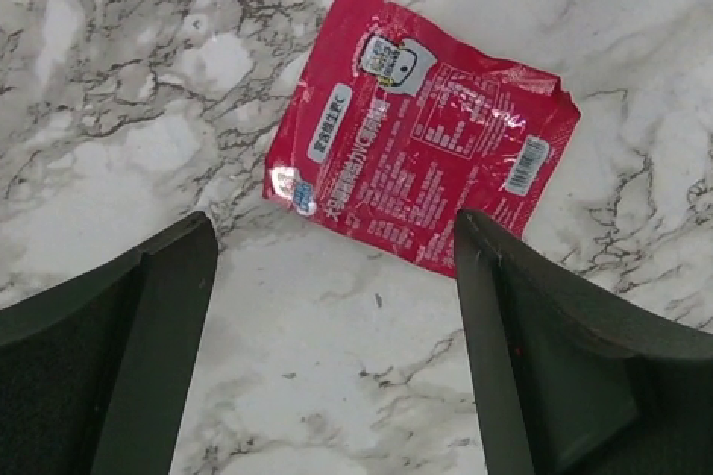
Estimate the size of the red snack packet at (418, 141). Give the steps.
Actual size ≈ 10.1 cm
Edges: (298, 87), (538, 195)
Apparent size = √((538 - 298)² + (195 - 87)²) = 263 px
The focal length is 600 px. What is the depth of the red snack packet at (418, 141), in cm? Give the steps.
Distance from the camera = focal length · actual size / apparent size = 600 · 10.1 / 263 = 23.0 cm
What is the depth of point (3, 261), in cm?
27.3
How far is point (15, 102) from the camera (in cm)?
25.6
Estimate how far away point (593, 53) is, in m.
0.22
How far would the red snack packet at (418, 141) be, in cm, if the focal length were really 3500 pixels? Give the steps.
Distance from the camera = focal length · actual size / apparent size = 3500 · 10.1 / 263 = 134.4 cm
